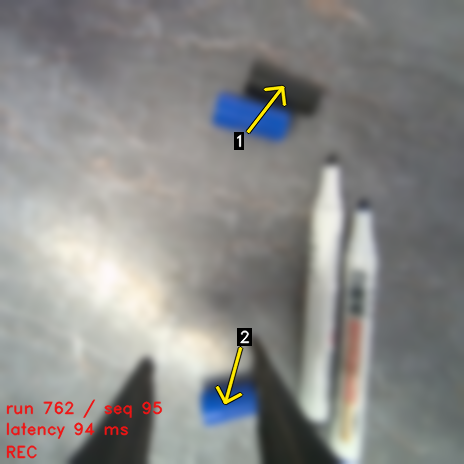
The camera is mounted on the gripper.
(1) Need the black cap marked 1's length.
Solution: 33 millimeters
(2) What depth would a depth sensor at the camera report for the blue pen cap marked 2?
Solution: 134 millimeters
